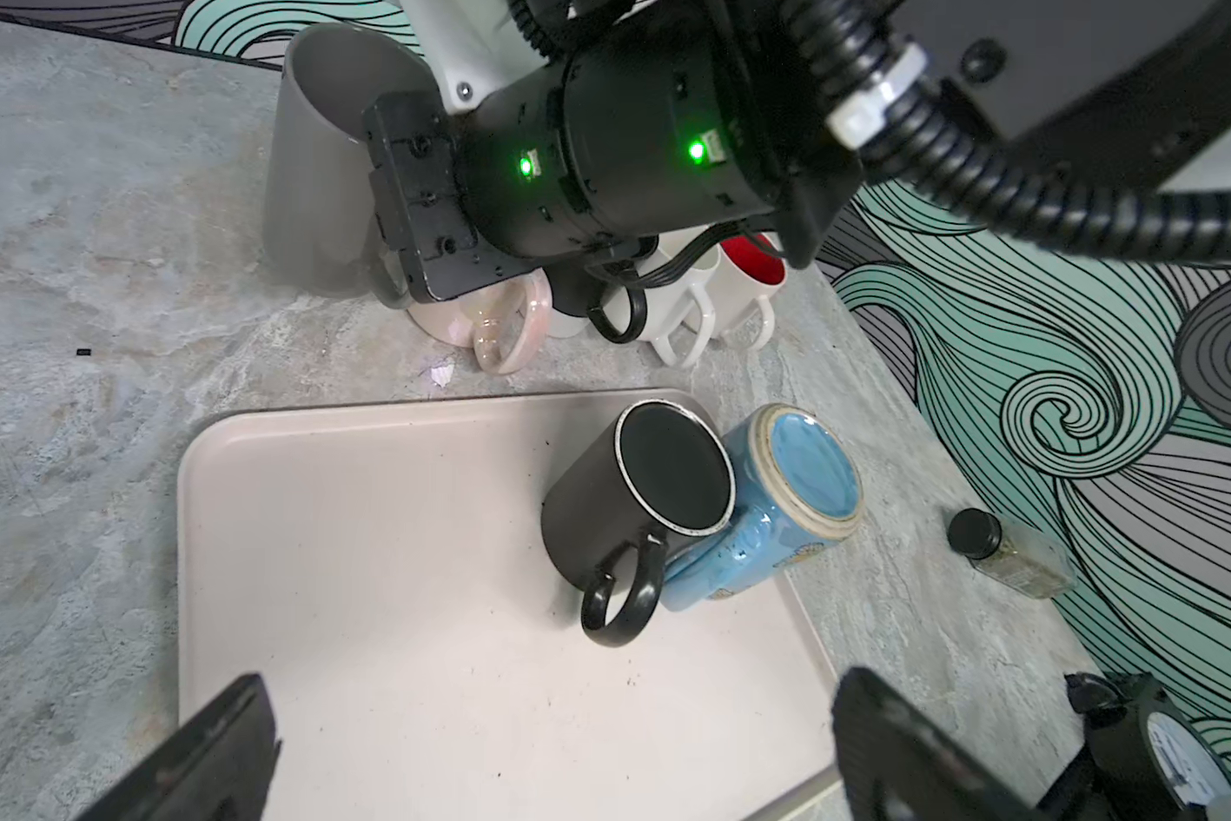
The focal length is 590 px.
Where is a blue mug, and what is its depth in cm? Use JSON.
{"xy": [797, 514], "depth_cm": 32.6}
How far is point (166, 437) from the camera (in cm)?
31.5
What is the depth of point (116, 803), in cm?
6.6
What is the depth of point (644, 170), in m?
0.148
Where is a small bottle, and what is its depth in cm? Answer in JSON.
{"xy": [1011, 551], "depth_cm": 53.1}
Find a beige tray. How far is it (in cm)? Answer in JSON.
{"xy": [479, 739], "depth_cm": 29.9}
